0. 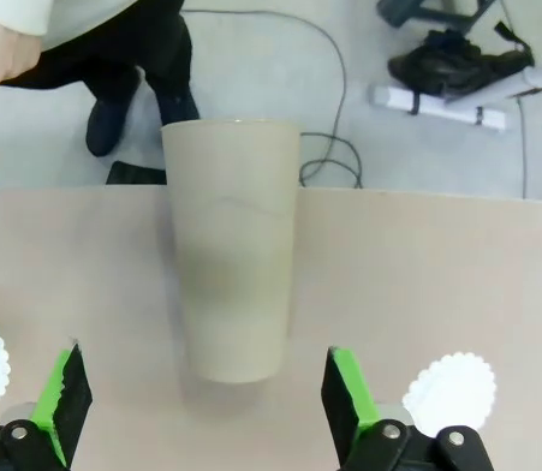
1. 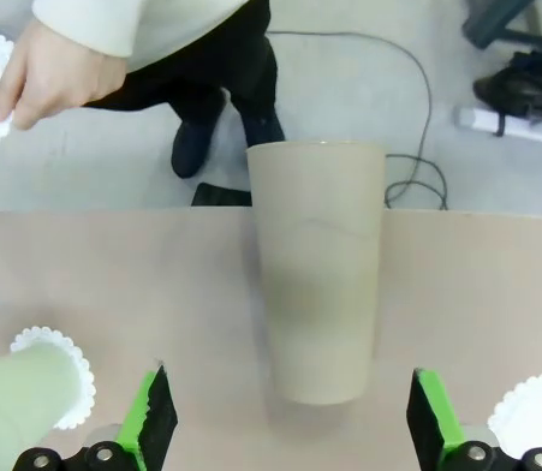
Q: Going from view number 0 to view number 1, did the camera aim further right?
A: no
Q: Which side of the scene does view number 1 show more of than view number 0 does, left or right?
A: left
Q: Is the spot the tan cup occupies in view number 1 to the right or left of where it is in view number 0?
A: right
